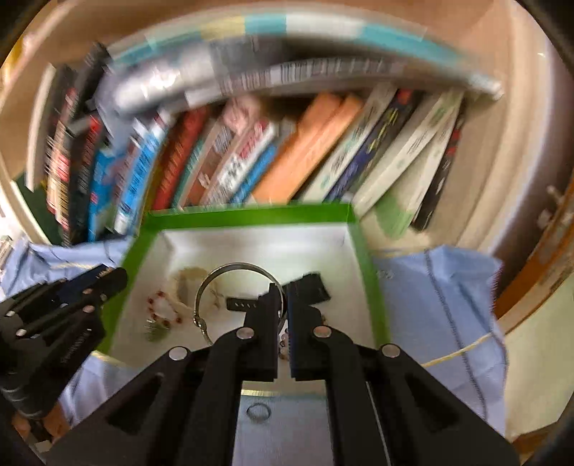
The additional distance from the camera to point <155, 240>, beyond point <136, 296>, is 56 mm.
The additional distance from the camera to point <224, 186>, beyond point <279, 293>, is 143 mm.
A string stretched from point <279, 293> to point <348, 175> would measure 185 mm.
A straight line from point <374, 197> to point <155, 240> would be 305 mm long.
From the viewpoint of this photo, point <278, 161> is 239 mm away.
The distance from the camera to point <348, 175> is 245 mm.
The picture puts point <374, 197> at a depth of 251 mm.
